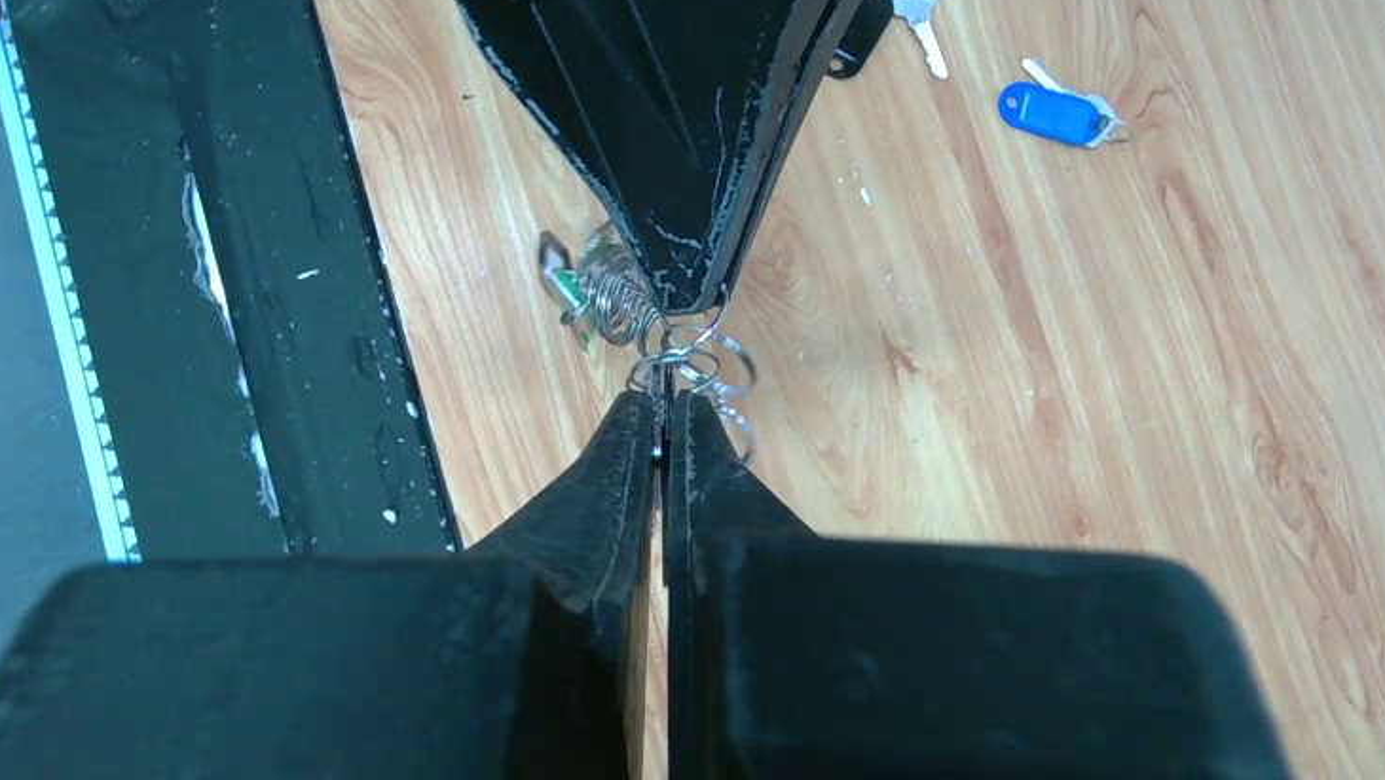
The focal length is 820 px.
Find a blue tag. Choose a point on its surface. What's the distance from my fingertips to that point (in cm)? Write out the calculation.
Where the fingertips would meet: pixel (625, 418), depth ≈ 14.9 cm
Blue tag: pixel (1048, 112), depth ≈ 37.5 cm
Forward = object depth − fingertip depth = 37.5 − 14.9 = 22.6 cm
Right of the fingertips ≈ 18.7 cm
Down from the fingertips ≈ -11.4 cm
Straight-line distance = √(forward² + right² + down²) = √(22.6² + 18.7² + (-11.4)²) = 31.5 cm
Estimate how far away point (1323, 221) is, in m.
0.389
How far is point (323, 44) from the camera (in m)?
0.353
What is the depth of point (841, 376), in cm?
35.8
